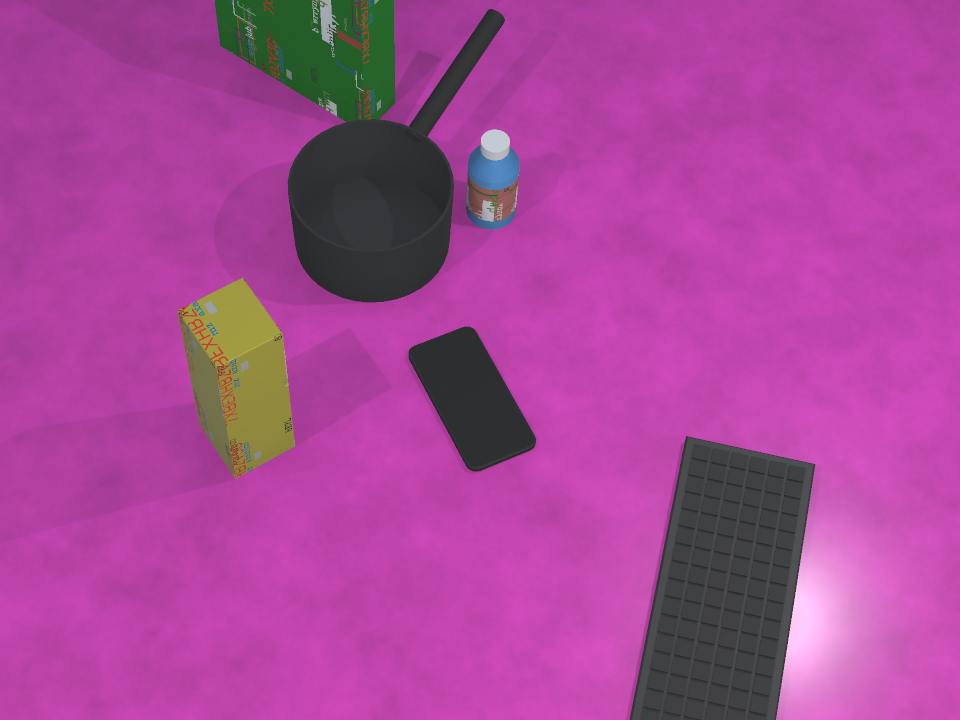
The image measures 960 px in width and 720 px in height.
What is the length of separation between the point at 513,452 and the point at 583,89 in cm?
48.2

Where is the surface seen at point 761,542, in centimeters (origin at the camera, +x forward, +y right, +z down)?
(175.5, 27.0, 17.5)

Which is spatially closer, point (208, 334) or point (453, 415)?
point (208, 334)

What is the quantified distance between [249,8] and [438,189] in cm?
29.1

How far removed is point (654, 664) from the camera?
66.34 inches

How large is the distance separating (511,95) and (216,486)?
0.581 meters

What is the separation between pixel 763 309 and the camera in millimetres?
1917

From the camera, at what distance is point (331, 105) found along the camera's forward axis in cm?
202.4

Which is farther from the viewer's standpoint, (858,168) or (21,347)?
(858,168)

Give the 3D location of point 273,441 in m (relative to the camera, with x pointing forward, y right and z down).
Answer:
(1.778, -0.201, 0.079)

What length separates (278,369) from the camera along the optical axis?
5.507 feet

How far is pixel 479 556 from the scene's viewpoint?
175.6 cm

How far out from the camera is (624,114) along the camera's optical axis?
205.0 cm

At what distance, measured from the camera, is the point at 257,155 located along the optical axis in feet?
6.568

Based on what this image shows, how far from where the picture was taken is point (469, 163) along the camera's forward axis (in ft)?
6.237

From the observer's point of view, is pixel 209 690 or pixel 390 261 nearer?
pixel 209 690

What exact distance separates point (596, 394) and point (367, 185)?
351 millimetres

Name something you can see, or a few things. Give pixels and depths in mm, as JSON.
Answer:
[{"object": "bottle", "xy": [492, 181], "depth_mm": 1890}, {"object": "pot", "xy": [380, 195], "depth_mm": 1974}]
